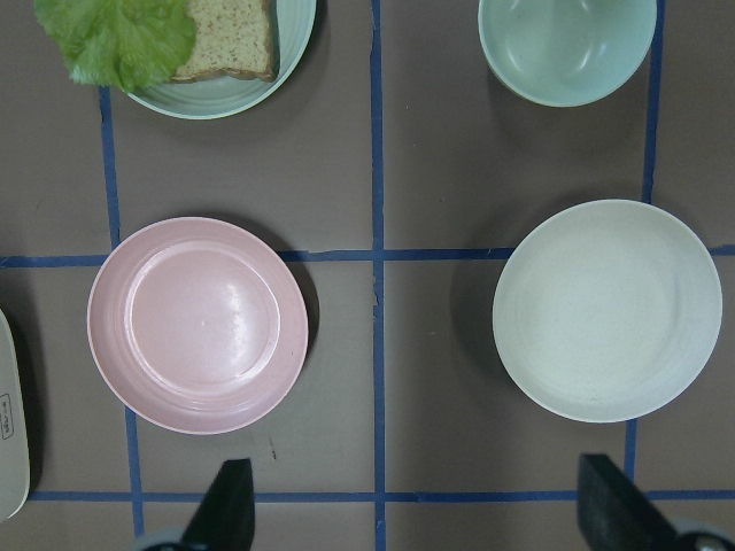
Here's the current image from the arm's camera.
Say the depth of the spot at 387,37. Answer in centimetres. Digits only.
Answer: 46.0
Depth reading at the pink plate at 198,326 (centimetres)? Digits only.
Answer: 50.1
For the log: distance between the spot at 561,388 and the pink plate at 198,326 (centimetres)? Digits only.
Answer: 34.5
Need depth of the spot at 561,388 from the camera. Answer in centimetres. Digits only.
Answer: 49.4
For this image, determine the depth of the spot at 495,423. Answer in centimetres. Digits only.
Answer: 51.0
